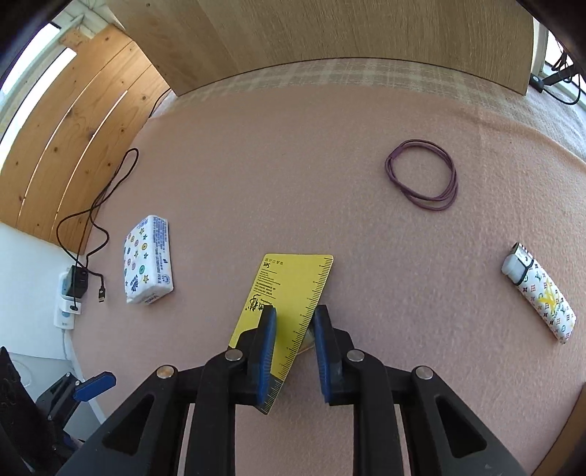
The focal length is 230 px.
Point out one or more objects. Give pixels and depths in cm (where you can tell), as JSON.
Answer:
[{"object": "patterned lighter", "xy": [538, 291]}, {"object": "yellow ruler card", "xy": [289, 289], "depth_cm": 12.7}]

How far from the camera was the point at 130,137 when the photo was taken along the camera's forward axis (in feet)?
1.09

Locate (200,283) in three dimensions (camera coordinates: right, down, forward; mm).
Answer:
(-74, 23, 167)

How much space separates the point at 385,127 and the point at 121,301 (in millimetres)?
325

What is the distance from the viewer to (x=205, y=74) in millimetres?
259

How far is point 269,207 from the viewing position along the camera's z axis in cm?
16.0

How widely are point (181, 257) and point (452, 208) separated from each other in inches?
8.27

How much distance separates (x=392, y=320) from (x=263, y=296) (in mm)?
77

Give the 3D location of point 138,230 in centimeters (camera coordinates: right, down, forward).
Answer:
(-14.7, -2.3, 17.6)

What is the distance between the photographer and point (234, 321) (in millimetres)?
147

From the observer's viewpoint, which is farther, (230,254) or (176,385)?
(230,254)

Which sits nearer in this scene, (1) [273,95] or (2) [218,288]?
(2) [218,288]

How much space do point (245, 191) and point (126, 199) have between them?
0.24m

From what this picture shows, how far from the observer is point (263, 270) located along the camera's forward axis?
14.3 centimetres

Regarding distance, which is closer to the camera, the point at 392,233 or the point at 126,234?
the point at 392,233

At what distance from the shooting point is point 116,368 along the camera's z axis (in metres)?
0.19

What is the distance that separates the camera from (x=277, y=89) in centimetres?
20.2

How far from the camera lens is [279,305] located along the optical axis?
0.13 meters
